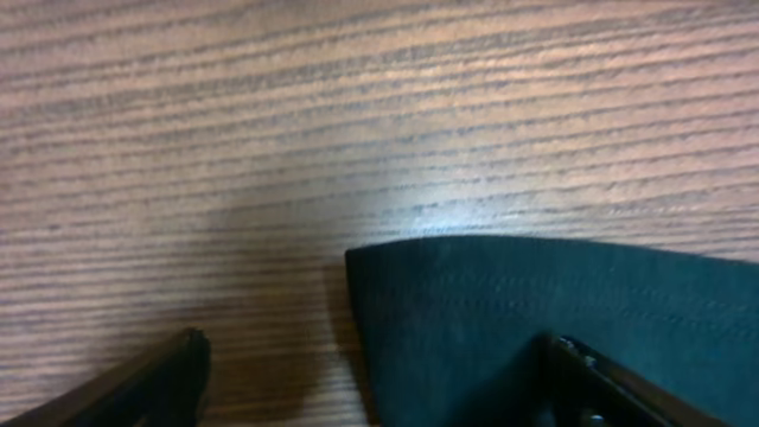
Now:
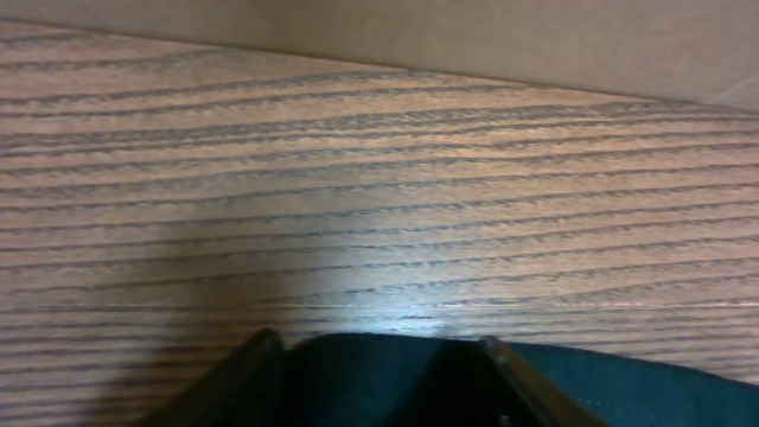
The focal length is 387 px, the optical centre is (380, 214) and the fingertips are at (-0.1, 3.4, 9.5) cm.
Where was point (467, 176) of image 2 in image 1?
[519, 96]
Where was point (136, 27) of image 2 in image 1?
out of view
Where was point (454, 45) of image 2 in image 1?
out of view
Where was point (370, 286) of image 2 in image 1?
[435, 201]
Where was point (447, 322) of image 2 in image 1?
[506, 230]
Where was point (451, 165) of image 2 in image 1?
[503, 87]
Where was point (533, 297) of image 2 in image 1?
[586, 205]
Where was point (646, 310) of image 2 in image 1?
[703, 213]
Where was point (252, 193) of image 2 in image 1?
[323, 128]
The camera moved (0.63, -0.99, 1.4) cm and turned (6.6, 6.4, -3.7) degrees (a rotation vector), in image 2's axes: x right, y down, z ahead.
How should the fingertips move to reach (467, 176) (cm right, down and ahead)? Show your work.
In image 1: (519, 96)
Lens distortion: small
Corrected for the turn = (519, 96) rotated by (-6.6, -6.4, 3.7) degrees = (474, 154)
Shift in y = 154 - 176 = -22 px
Pixels from centre = 154 - 214 = -60 px
Depth = (focal length * move down - pixels from centre * move ahead) / shift = (387 * (-0.99) - (-60) * 1.4) / (-22) = (-383.13 - (-84)) / (-22) = -299.13 / (-22) = 13.6 cm
Right of the camera = (x - centre x) * depth / focal length = (467 - 380) * 13.6 / 387 = 3.1 cm
Down from the camera = (y - centre y) * depth / focal length = (176 - 214) * 13.6 / 387 = -1.3 cm
Offset = (right, down, depth) - fingertips = (3.1, -1.3, 13.6) - (-0.1, 3.4, 9.5) = (3.2, -4.7, 4.1) cm
Between the fingers? no
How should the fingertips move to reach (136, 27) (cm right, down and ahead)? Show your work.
In image 1: out of view, so can't triangulate
Estimated depth ≈ 11.8 cm
Right of the camera = (x - centre x) * depth / focal length = (136 - 380) * 11.8 / 387 = -7.4 cm
Down from the camera = (y - centre y) * depth / focal length = (27 - 214) * 11.8 / 387 = -5.7 cm
Offset = (right, down, depth) - fingertips = (-7.4, -5.7, 11.8) - (-0.1, 3.4, 9.5) = (-7.3, -9.1, 2.3) cm
Between the fingers? no
